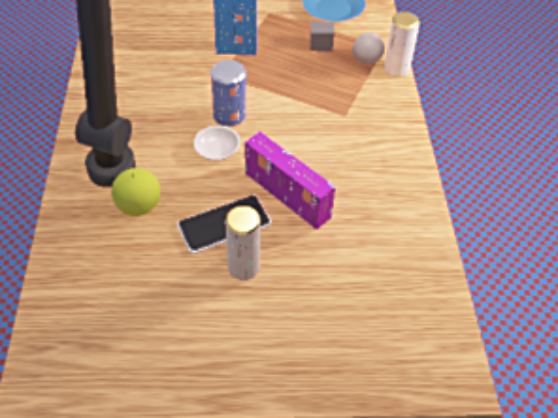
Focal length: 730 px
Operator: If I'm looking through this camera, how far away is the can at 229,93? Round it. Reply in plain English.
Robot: The camera is 134 cm from the can at 229,93.
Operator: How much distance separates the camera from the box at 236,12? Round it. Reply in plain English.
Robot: Roughly 146 cm.
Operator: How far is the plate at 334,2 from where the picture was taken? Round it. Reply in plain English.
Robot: It's about 167 cm away.
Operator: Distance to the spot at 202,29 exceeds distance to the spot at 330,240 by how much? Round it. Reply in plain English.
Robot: The spot at 202,29 is 34 cm farther back.
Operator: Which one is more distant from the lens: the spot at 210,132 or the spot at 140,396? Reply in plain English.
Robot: The spot at 210,132 lies farther out.
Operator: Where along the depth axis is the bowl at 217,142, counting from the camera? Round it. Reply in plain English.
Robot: I'd estimate 139 cm.
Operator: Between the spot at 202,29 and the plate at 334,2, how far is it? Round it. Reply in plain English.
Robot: Approximately 32 cm.
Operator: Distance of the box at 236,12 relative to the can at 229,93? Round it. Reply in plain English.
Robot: Somewhere around 22 cm.
